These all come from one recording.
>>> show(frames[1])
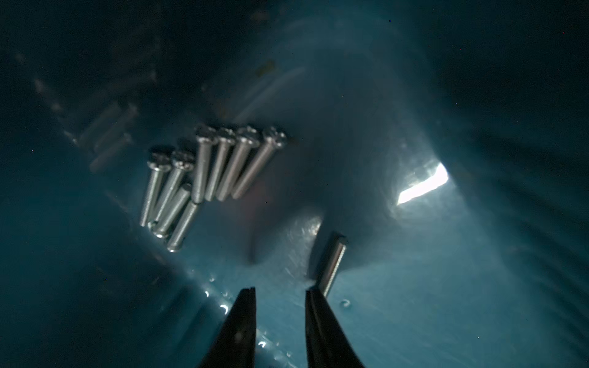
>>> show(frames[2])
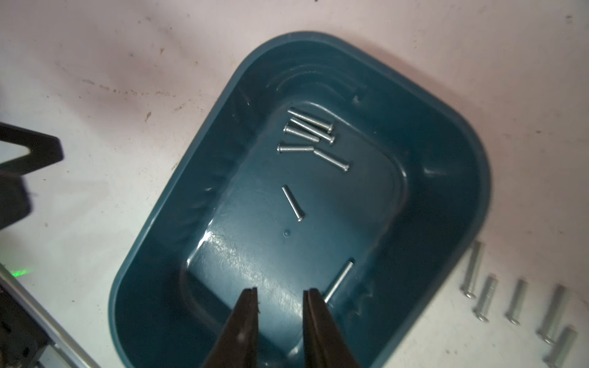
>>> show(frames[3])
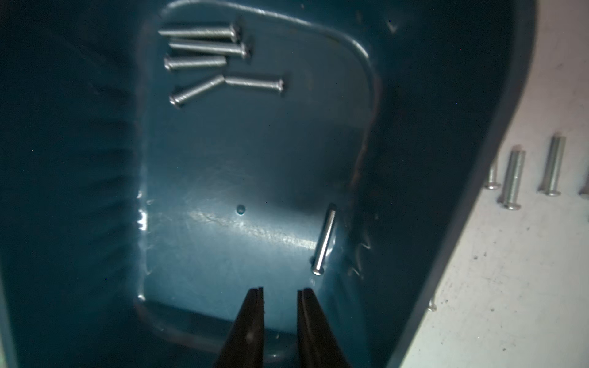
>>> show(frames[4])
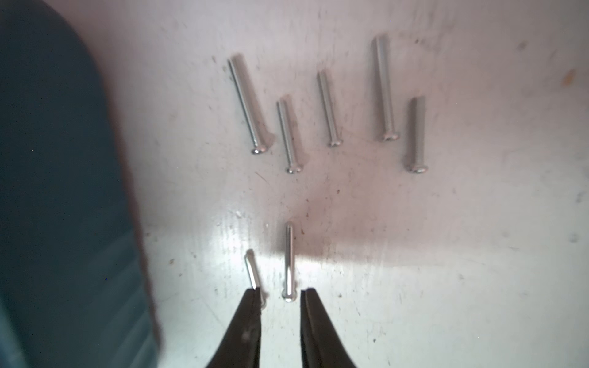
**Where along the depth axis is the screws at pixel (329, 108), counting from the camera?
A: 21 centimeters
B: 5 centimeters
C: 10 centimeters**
C

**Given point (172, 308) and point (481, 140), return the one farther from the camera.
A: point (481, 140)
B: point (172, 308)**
B

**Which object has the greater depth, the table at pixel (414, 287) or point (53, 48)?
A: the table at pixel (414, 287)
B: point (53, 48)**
A

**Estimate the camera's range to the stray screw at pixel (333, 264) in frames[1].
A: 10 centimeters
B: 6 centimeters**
A

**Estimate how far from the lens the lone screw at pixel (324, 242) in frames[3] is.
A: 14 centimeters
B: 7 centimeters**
A

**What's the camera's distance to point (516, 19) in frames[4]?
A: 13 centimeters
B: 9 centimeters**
B

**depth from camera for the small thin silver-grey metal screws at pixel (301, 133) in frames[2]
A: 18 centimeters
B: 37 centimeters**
A

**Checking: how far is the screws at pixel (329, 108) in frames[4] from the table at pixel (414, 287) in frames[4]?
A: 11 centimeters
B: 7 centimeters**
A

